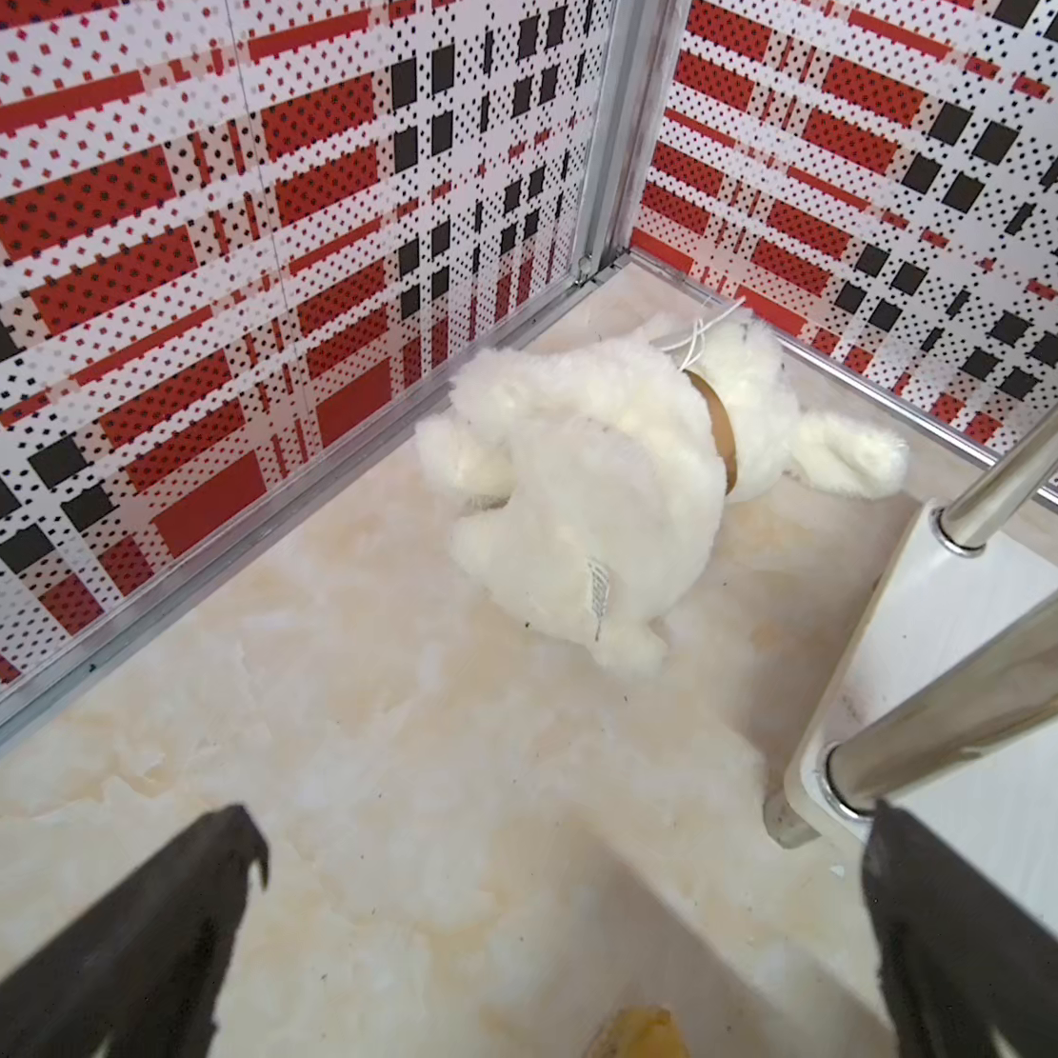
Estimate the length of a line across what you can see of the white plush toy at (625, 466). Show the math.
True size ≈ 21.0 cm
Edge pixels: (475, 579), (781, 351)
Apparent size = √((781 - 475)² + (579 - 351)²) = 382 px
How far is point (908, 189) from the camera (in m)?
0.469
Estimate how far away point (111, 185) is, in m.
0.255
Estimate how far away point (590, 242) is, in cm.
59.5
